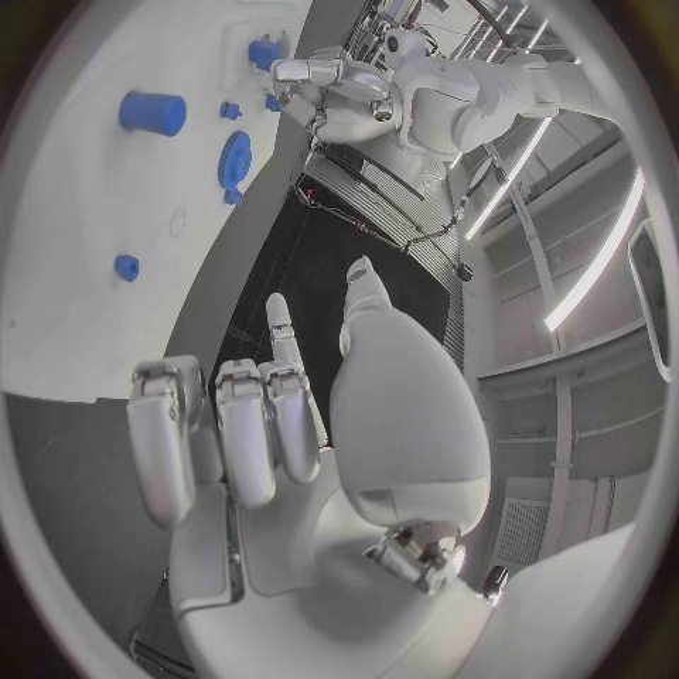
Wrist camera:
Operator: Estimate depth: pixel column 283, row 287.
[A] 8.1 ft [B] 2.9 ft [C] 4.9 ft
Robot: [B]
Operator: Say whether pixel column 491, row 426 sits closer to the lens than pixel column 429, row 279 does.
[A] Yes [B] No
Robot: [B]
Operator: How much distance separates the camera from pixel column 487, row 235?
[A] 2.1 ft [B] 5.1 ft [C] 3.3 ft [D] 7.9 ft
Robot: [D]
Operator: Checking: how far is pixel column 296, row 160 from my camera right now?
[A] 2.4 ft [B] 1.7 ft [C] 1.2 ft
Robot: [B]
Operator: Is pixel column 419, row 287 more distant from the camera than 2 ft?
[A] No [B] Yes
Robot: [B]
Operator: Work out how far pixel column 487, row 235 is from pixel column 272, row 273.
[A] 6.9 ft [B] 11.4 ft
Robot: [B]
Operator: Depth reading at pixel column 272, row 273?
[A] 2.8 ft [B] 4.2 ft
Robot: [A]
